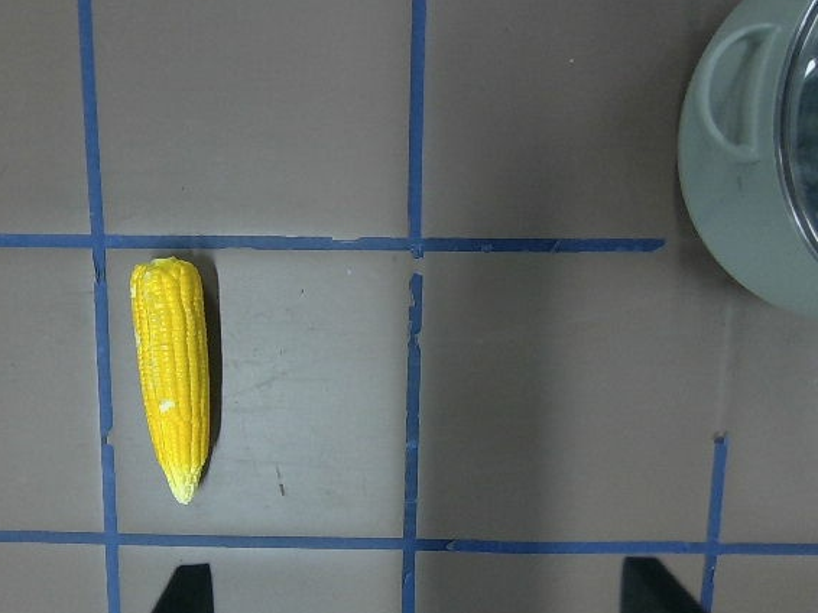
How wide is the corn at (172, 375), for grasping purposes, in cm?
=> Close to 4.7 cm.
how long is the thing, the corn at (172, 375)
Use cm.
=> Roughly 18.5 cm at its longest.
